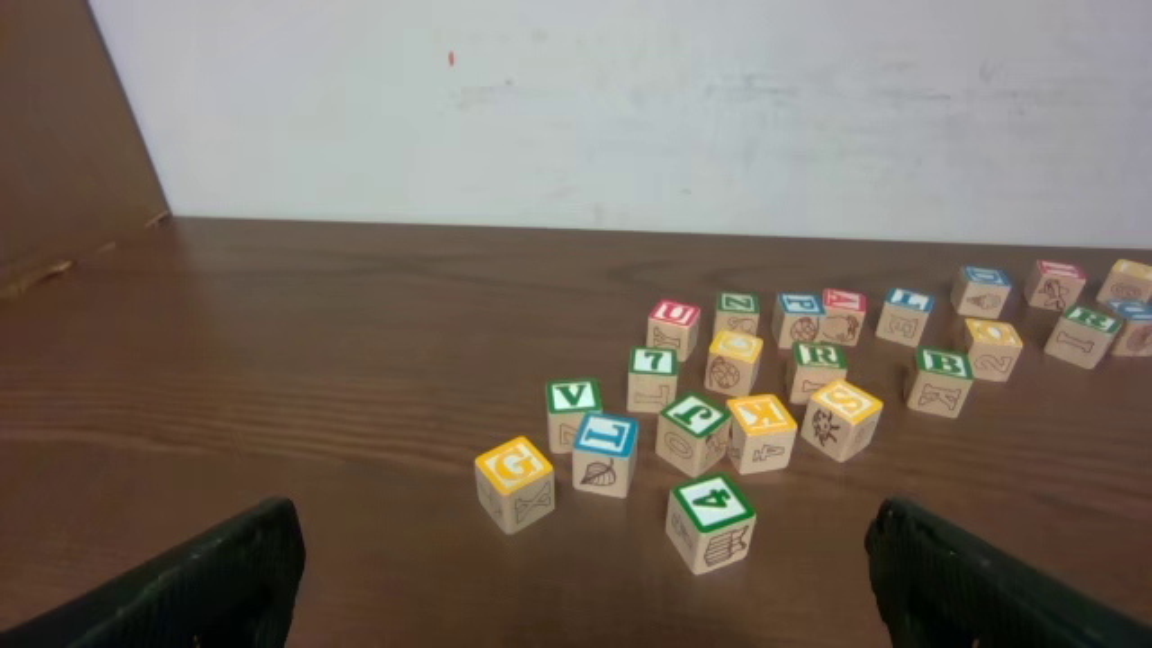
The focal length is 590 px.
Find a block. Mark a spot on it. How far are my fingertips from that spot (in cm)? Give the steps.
Where the fingertips would meet: pixel (574, 531), depth ~ 9.5 cm
Block: pixel (710, 522), depth ~ 26.1 cm
Ahead = object depth - fingertip depth = 26.1 - 9.5 = 16.6 cm
Right of the fingertips ~ 5.9 cm
Down from the fingertips ~ 5.5 cm
Straight-line distance = sqrt(ahead**2 + right**2 + down**2) = sqrt(16.6**2 + 5.9**2 + 5.5**2) = 18.5 cm
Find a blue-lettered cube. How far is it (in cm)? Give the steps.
Location: (605, 440)
Opposite edges: (598, 494), (611, 415)
Apparent size = sqrt((611 - 598)**2 + (494 - 415)**2) = 80 px
True size ~ 4.2 cm
Distance = focal length * true size / apparent size = 590 * 4.2 / 80 = 31.0 cm
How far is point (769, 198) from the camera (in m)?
0.588
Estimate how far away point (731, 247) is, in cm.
58.2
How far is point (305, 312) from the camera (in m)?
0.479
